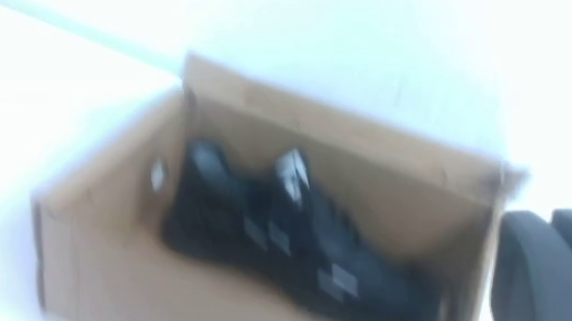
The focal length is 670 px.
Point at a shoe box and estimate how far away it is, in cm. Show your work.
Location: (132, 293)
Edge pixels: (67, 174), (477, 316)
Apparent span = sqrt((477 - 67)^2 + (316 - 174)^2) = 434 px
Physical span: about 31.7 cm
Distance from the camera = focal length * physical span / apparent span = 670 * 31.7 / 434 = 48.9 cm
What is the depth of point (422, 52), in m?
0.734
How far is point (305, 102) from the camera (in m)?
0.683
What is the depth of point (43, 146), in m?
0.731
